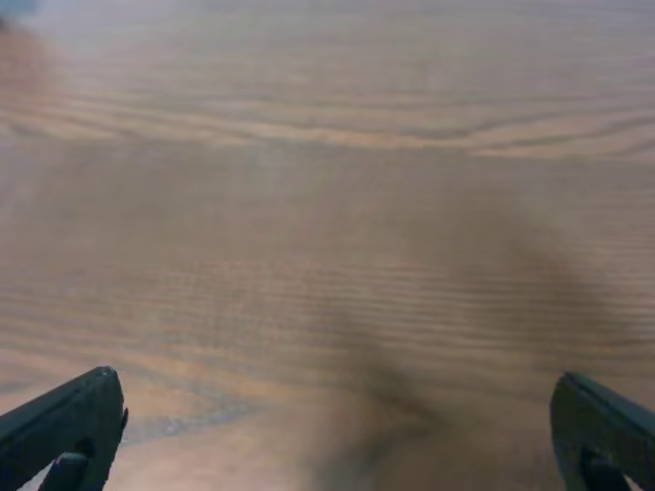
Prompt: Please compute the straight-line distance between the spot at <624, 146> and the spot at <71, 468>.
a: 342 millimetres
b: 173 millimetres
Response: a

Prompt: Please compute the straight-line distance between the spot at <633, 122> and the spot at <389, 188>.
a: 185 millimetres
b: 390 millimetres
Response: a

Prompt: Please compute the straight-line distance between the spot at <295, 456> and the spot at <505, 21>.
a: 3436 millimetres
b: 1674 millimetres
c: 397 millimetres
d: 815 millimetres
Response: c

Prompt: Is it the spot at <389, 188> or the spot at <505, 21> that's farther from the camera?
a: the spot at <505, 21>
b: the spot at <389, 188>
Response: a

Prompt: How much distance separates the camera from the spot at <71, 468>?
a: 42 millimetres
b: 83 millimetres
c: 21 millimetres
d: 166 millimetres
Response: b

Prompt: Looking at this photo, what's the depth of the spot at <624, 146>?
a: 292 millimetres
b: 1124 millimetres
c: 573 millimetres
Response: a

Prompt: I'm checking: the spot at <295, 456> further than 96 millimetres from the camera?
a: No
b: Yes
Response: b

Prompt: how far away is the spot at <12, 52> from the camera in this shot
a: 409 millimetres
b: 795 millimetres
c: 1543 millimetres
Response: a

